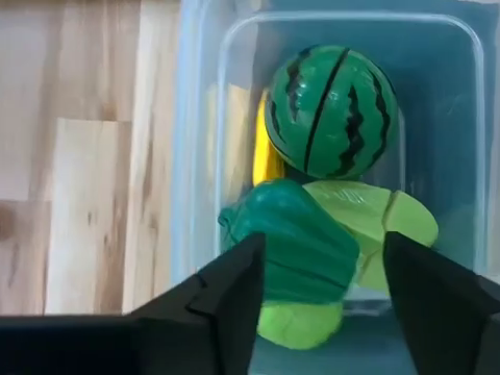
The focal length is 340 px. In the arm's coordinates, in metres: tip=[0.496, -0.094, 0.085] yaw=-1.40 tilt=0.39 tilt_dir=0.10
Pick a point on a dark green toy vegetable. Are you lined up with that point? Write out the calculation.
Dark green toy vegetable: at (293, 245)
Going straight down, the gripper lands at: (326, 244)
Offset right in the image ~ -0.012 m
Offset up in the image ~ 0.000 m
Image right, in the arm's axes = (cos(yaw), sin(yaw)) = (cos(-1.40), sin(-1.40)) = (0.170, -0.985)
Image up, in the arm's axes = (-sin(yaw), cos(yaw)) = (0.985, 0.170)
Move = offset right * image right + offset up * image up = -0.012 * (0.170, -0.985) + 0.000 * (0.985, 0.170) = (-0.002, 0.012) m
Goal = tip + move = (0.496, -0.094) + (-0.002, 0.012) = (0.494, -0.082) m
Distance to move = sqrt((-0.002)**2 + 0.012**2) = 0.012 m
Lined up (within 0.02 m)? 0.012 < 0.02, so yes
